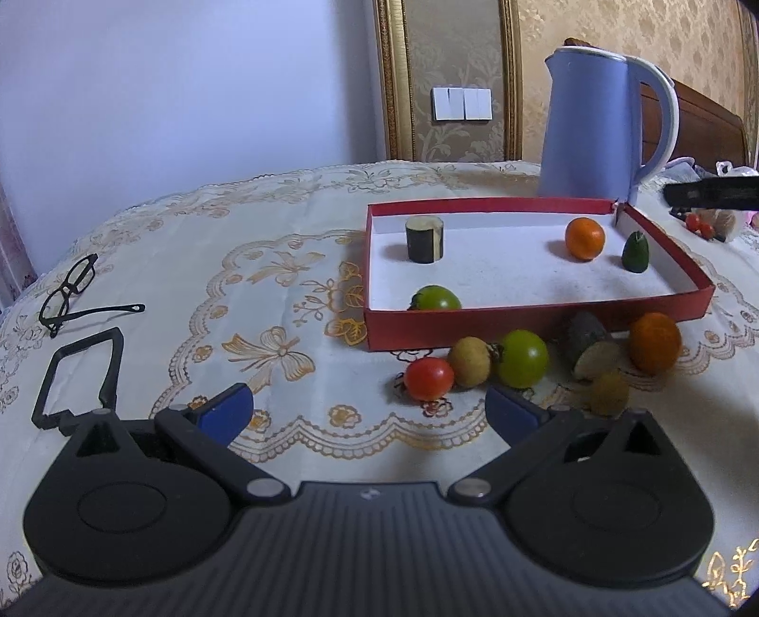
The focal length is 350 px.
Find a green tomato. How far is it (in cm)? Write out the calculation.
Pixel: (437, 299)
Endpoints: (412, 297), (457, 297)
Size in pixels = 457 - 412 = 45 px
Physical size ~ 3.1 cm
Depth = focal length * physical size / size in pixels = 350 * 3.1 / 45 = 24.1 cm
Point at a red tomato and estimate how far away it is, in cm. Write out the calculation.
Pixel: (428, 377)
Endpoints: (407, 392), (450, 366)
Size in pixels = sqrt((450 - 407)**2 + (392 - 366)**2) = 50 px
Physical size ~ 2.9 cm
Depth = focal length * physical size / size in pixels = 350 * 2.9 / 50 = 20.3 cm
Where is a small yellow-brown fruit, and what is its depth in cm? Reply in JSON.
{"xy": [608, 393], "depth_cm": 16.2}
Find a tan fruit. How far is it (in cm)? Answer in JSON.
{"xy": [470, 360], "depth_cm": 19.5}
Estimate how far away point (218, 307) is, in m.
0.293
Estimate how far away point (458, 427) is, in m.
0.183
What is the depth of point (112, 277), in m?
0.372
